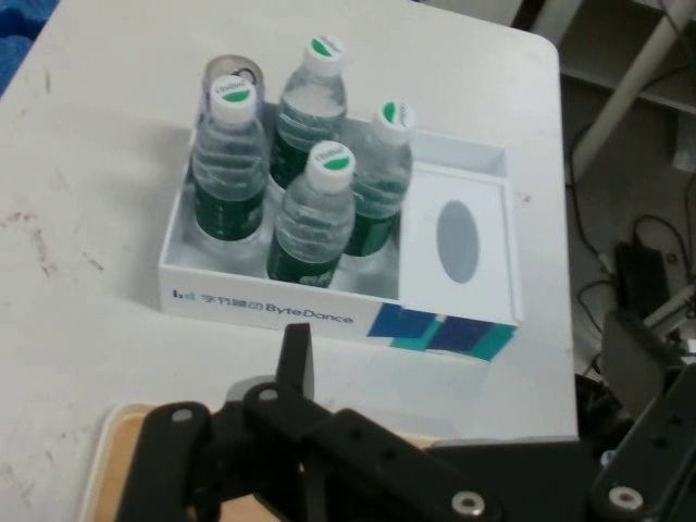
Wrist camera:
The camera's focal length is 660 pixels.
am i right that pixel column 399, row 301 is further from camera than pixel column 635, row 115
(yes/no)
no
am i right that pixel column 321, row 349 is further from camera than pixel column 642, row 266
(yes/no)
no
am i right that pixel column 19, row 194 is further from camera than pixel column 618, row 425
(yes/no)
no
